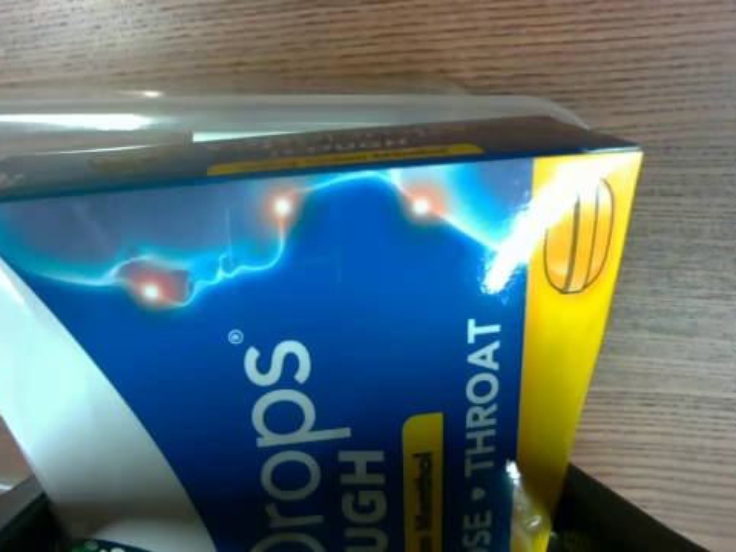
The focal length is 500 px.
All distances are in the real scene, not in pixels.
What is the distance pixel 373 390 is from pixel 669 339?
0.712 feet

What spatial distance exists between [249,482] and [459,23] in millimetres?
165

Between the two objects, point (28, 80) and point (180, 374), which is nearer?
point (180, 374)

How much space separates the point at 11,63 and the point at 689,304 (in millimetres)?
299

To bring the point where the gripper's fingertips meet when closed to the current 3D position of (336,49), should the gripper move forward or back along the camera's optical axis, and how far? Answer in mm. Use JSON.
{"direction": "forward", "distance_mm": 85}

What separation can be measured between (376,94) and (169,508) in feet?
0.524

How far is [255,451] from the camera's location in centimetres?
6.3

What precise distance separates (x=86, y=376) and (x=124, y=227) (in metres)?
0.020

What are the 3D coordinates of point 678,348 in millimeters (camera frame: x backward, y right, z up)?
(-236, 139, -33)

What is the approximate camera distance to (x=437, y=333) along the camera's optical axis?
0.062m

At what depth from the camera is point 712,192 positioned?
19.9 cm

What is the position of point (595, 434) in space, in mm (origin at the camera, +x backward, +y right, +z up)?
(-265, 116, -81)

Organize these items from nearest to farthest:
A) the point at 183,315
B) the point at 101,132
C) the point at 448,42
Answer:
1. the point at 183,315
2. the point at 448,42
3. the point at 101,132

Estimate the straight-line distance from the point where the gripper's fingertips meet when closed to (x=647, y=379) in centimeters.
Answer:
20.6

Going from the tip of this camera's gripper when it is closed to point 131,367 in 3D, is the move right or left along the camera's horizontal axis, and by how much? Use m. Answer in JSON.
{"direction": "left", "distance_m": 0.020}

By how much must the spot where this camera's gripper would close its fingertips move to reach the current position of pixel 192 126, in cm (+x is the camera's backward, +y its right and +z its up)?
(-10.0, -6.2, 9.5)

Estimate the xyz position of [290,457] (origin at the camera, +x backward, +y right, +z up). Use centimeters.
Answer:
(-6.4, -1.0, -2.4)

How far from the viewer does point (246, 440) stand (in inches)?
2.47

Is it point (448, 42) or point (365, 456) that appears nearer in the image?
point (365, 456)

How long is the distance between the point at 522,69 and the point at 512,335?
0.480ft

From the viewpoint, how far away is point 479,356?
0.064 m

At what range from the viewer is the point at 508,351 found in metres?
0.065

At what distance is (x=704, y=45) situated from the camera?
0.573 ft

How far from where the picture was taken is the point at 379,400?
6.4cm

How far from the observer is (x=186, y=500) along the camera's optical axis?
0.214ft

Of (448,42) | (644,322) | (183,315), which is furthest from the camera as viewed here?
(644,322)

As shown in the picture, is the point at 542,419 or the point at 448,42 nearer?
the point at 542,419
